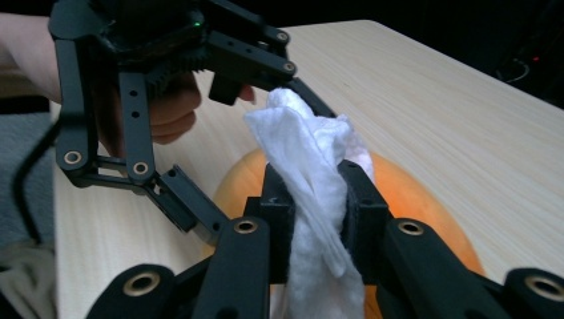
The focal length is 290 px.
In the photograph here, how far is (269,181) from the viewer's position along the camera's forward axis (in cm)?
8.6

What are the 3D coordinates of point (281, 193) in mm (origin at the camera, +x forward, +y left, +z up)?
(79, 0, -9)

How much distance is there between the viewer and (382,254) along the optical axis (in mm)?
70

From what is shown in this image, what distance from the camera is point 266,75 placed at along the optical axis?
0.163 metres

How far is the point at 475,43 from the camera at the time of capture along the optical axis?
4.724 ft

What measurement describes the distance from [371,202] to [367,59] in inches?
18.05

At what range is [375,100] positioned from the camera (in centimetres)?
37.9

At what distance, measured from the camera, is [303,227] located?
0.247ft

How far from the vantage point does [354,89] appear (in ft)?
1.294

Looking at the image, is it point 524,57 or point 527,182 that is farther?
point 524,57

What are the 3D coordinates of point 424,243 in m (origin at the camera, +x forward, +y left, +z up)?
(0.061, -0.030, -0.018)

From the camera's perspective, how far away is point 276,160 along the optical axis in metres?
0.084

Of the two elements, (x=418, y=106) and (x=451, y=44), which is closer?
(x=418, y=106)

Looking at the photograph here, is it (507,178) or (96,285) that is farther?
(507,178)

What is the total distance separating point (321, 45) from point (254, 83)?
0.379 metres

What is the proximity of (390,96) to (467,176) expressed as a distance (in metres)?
0.152

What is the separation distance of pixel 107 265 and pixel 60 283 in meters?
0.026

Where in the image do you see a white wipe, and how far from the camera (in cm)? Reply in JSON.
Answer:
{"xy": [313, 200], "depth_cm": 7.5}

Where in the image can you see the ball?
(426, 200)
